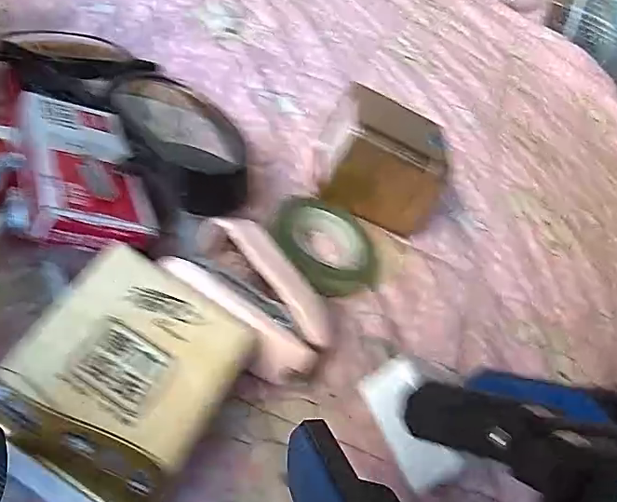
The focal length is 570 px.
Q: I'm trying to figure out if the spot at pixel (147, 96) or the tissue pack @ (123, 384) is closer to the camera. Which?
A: the tissue pack @ (123, 384)
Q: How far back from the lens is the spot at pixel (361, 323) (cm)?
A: about 23.1 centimetres
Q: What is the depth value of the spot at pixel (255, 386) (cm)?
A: about 18.9 centimetres
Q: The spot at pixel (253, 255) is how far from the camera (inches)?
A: about 8.0 inches
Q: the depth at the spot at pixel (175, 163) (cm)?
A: about 19.8 centimetres
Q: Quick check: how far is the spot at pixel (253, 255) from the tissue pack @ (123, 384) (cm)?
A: about 7.6 centimetres
